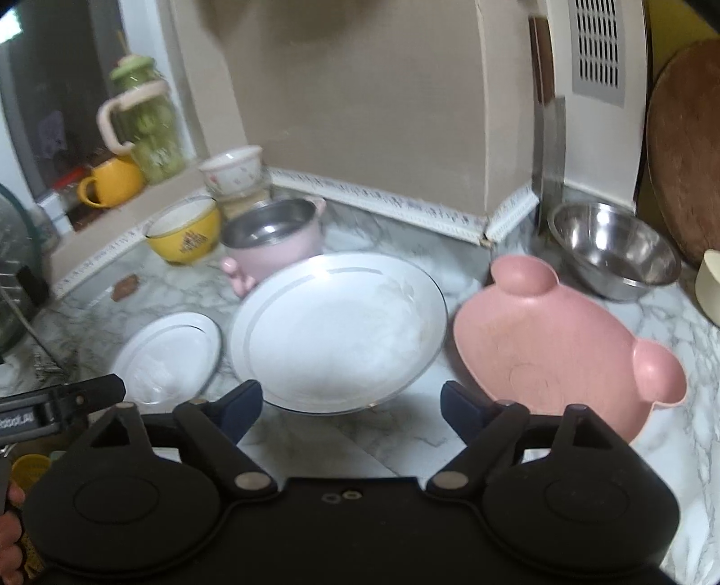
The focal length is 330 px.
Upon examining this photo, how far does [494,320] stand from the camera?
11.55 inches

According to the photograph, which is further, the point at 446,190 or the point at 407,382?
the point at 446,190

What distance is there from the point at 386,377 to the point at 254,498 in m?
0.233

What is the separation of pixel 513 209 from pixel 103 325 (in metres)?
0.593

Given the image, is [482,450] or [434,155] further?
[434,155]

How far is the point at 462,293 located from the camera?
0.345 metres

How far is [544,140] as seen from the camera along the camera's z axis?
329mm

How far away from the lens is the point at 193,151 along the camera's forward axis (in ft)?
1.907

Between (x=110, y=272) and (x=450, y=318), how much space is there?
54.1cm

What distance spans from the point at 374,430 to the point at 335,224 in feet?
1.069

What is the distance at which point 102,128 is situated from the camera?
354 mm

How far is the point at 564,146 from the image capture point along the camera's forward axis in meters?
0.370

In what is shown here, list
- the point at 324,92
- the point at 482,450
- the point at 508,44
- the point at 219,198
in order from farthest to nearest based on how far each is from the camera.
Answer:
the point at 219,198 > the point at 324,92 > the point at 508,44 > the point at 482,450

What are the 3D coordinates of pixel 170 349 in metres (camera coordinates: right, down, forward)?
(-0.212, 0.052, 0.345)

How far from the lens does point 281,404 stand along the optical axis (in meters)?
0.244

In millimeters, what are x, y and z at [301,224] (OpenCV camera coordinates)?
(-66, -105, 421)

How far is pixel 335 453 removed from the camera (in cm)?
23.6

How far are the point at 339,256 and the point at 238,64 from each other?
1.318ft

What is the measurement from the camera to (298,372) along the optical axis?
299 millimetres

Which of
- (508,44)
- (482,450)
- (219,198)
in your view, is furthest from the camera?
(219,198)

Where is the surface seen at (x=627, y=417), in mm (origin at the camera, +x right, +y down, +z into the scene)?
(218, 89, 188)

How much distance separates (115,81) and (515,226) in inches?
25.96

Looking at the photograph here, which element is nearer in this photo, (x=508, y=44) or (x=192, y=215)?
(x=508, y=44)
